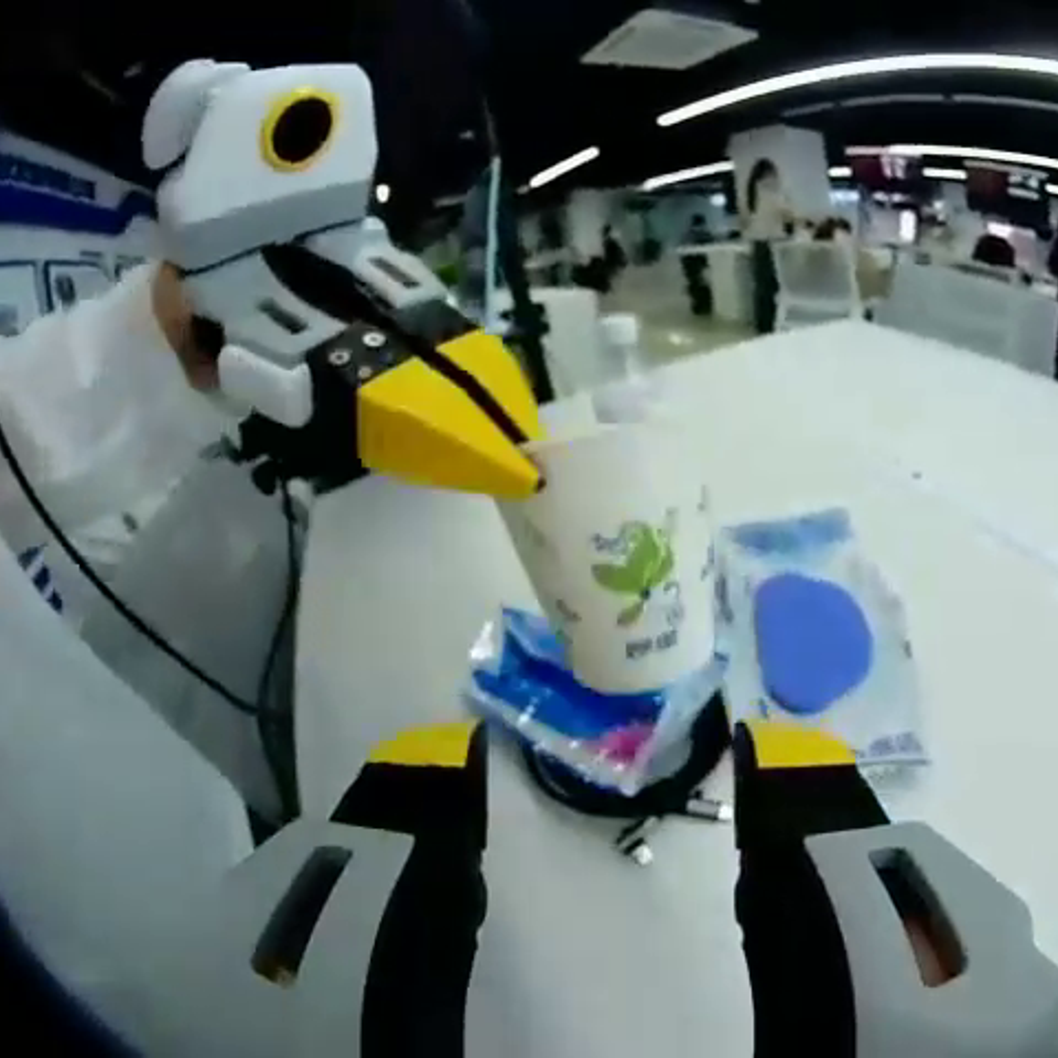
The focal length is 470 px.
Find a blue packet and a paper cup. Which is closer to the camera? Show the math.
Blue packet: at (578, 710), depth ≈ 23.6 cm
Paper cup: at (624, 578), depth ≈ 13.0 cm
Compare the depths: 13.0 < 23.6
Closer: paper cup
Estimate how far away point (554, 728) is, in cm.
22.7
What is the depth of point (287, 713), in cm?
29.2
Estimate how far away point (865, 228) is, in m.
2.67
